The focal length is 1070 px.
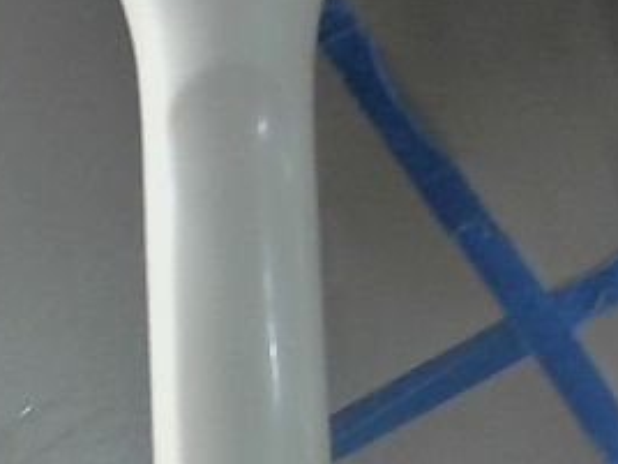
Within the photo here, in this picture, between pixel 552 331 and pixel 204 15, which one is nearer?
pixel 204 15

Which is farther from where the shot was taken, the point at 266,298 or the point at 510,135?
the point at 510,135

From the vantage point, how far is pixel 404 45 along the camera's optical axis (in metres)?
0.235

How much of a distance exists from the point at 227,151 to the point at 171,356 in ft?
0.092

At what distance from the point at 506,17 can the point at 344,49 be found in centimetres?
3.4

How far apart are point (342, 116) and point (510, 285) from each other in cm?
5.2

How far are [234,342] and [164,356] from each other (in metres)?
0.010

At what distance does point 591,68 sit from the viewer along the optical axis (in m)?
0.234

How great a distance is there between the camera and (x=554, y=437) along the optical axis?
0.805ft

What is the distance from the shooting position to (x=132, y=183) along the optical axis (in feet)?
0.800

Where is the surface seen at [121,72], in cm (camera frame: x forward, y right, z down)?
(24.0, -4.3, -3.6)

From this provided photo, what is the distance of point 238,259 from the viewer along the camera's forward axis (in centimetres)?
13.9

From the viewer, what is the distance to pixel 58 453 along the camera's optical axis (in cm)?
25.4

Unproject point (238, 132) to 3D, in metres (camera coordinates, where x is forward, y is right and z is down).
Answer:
(0.140, -0.009, -0.013)

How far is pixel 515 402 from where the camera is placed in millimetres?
245

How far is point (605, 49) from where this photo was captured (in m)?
0.233

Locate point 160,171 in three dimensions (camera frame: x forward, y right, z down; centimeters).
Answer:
(14.2, -2.0, -0.8)

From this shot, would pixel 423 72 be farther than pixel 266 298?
Yes

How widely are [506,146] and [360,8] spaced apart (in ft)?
0.141

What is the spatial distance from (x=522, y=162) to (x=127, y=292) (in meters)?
0.092

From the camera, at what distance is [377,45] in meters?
0.236
